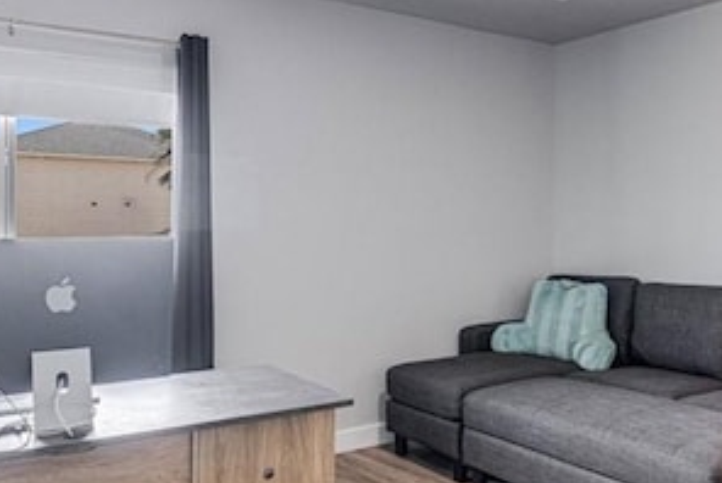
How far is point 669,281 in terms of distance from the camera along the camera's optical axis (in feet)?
13.9

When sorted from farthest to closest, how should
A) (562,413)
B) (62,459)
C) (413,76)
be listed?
(413,76) → (562,413) → (62,459)

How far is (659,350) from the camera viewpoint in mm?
3879

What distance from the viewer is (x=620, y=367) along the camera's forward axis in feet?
13.1

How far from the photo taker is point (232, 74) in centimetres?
383

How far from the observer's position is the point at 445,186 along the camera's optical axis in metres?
4.55

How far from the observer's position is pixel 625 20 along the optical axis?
4.37m

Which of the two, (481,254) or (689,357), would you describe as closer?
(689,357)

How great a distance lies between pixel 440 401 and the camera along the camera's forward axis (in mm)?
3714

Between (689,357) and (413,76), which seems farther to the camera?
(413,76)

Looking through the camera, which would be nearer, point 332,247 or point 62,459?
point 62,459

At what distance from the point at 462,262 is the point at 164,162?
1.90 meters

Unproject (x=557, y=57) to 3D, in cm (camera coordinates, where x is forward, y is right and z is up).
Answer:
(500, 135, 125)

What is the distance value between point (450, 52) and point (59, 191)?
2387 mm

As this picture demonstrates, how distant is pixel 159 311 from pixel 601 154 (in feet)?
11.5

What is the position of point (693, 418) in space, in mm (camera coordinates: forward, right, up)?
(2859, 1321, -700)

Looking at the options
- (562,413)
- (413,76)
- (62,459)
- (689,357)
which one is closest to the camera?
(62,459)

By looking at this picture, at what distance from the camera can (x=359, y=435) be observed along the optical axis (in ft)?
13.9

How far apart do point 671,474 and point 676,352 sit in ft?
4.46

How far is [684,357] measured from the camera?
12.3 ft

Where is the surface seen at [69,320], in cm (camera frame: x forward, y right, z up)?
(183, -69, -19)

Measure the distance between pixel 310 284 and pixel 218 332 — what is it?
57cm

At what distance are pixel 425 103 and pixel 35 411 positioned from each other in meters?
3.13
